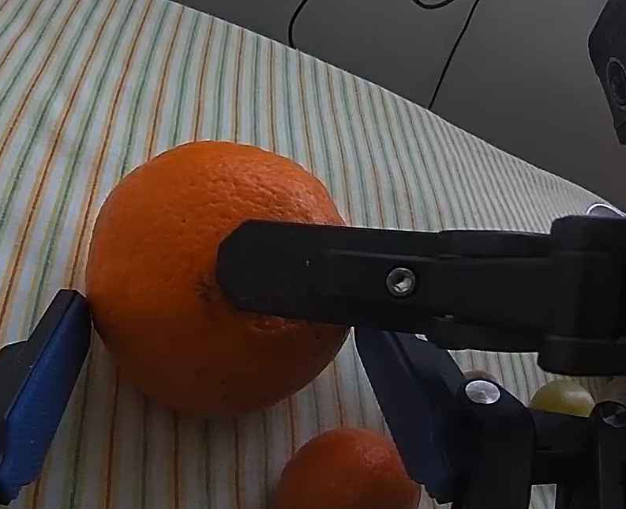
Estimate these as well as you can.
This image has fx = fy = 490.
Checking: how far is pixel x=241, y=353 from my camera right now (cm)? 10.6 cm
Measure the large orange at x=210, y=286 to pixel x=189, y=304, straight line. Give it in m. 0.006 m
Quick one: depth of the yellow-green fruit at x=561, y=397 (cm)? 18.8 cm
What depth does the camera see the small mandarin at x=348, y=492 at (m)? 0.109 m
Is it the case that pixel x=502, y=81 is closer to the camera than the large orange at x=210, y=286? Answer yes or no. no
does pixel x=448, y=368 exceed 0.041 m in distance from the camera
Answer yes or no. yes
